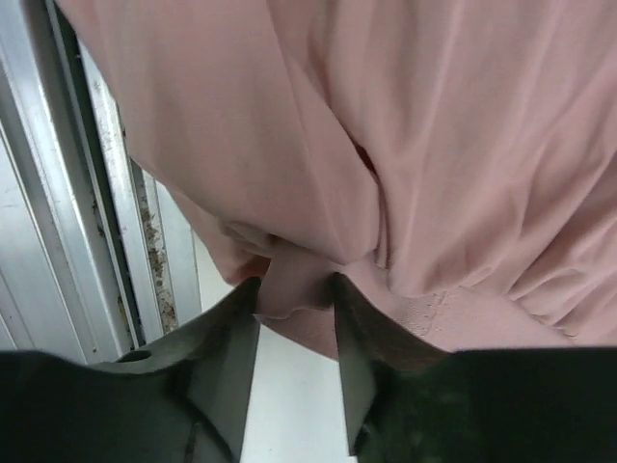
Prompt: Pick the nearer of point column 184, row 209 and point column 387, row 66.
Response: Point column 387, row 66

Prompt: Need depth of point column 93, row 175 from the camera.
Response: Approximately 152 millimetres

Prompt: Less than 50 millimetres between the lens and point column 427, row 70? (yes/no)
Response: No

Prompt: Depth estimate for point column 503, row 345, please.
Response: Approximately 176 millimetres

